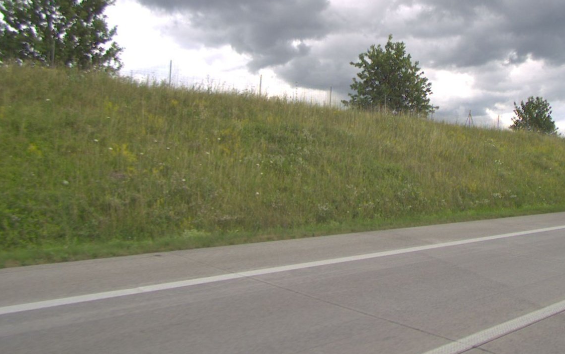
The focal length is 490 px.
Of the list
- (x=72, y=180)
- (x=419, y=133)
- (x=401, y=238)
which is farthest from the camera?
(x=419, y=133)

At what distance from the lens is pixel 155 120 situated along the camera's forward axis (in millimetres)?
19576

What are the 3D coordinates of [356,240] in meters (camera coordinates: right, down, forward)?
(1.65, 1.35, 10.89)

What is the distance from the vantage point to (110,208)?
43.6 ft

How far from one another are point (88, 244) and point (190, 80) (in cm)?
1464

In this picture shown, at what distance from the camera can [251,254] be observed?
914 cm

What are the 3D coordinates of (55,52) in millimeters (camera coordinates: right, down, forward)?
(-10273, -5475, 23795)

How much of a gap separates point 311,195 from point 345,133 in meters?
7.64

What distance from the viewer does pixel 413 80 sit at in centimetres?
3833

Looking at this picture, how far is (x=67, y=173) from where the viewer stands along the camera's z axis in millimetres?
14325

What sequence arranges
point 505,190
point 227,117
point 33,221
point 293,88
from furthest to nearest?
point 293,88 > point 505,190 > point 227,117 > point 33,221

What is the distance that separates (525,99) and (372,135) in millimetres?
39589

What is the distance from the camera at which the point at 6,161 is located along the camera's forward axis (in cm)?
1386

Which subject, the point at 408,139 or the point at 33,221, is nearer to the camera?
the point at 33,221

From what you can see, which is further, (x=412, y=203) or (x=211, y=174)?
(x=412, y=203)

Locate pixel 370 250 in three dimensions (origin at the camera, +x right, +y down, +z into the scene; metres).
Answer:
(1.69, 1.36, 9.42)

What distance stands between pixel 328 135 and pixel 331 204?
6715 mm

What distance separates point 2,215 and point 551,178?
29139mm

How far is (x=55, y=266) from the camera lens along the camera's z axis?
321 inches

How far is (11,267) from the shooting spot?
811 cm

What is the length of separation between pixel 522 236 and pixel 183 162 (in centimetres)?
1027

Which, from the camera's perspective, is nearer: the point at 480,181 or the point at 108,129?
the point at 108,129

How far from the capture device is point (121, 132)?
58.9ft
